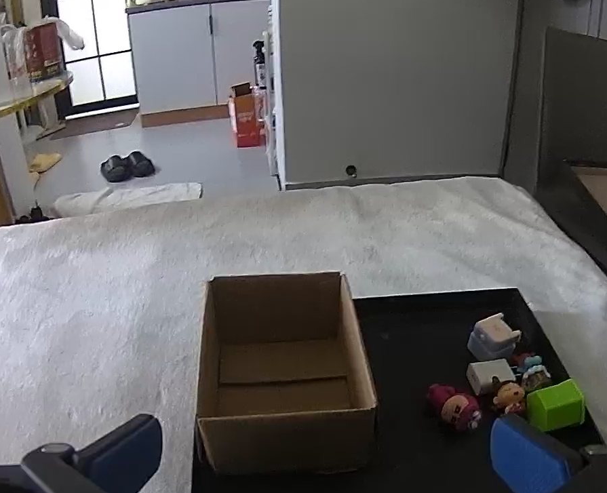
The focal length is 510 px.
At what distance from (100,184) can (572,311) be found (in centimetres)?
215.1

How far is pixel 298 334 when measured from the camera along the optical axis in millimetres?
597

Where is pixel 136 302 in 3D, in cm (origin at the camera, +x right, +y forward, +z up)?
(-24.6, 71.1, -7.8)

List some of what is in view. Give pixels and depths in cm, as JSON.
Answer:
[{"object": "pale stool-shaped toy", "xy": [491, 338], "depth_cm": 54.8}, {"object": "pink figurine", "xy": [454, 406], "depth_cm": 48.1}, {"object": "white fluffy bed", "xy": [63, 279], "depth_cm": 77.4}, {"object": "green cube", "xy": [557, 404], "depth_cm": 45.2}, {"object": "white block", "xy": [489, 373], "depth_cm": 53.2}, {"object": "open box", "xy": [285, 371], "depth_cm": 55.8}]

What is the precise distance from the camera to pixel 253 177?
224.0 cm

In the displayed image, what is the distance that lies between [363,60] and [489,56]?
0.51 metres

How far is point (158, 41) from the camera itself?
8.863ft

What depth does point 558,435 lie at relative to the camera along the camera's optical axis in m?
0.46

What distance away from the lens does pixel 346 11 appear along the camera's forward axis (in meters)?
1.67

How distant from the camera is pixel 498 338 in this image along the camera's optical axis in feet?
1.79

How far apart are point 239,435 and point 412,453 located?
0.603 feet

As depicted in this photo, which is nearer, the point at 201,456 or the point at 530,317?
the point at 201,456

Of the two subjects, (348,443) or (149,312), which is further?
(149,312)

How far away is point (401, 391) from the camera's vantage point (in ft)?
1.77

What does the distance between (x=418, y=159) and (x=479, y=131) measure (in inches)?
11.31

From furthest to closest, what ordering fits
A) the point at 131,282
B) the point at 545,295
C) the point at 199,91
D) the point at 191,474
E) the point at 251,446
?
the point at 199,91, the point at 131,282, the point at 545,295, the point at 191,474, the point at 251,446

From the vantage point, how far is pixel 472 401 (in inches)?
19.14

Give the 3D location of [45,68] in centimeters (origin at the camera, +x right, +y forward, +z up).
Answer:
(-65.8, 111.9, 46.9)
